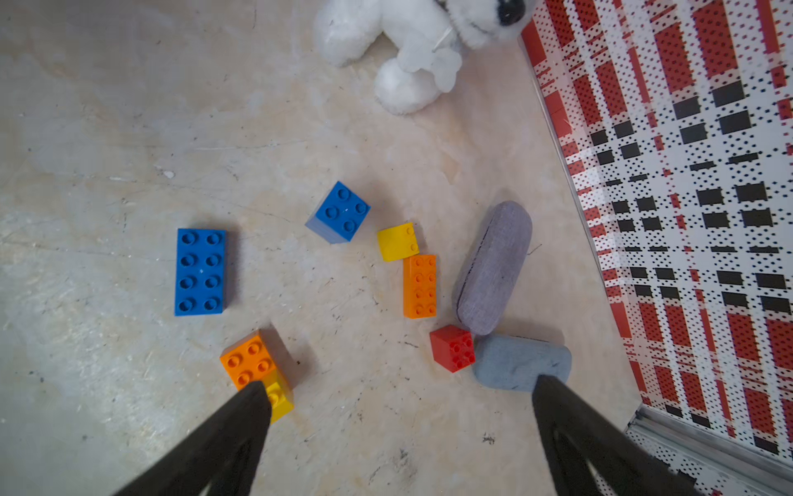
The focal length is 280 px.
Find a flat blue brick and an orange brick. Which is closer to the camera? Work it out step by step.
Flat blue brick: at (200, 272), depth ≈ 22.0 cm
Orange brick: at (419, 285), depth ≈ 29.9 cm
Depths: 22.0 < 29.9
Closer to the camera: flat blue brick
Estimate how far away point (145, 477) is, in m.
0.060
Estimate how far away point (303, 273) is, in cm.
27.1
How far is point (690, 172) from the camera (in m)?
0.347
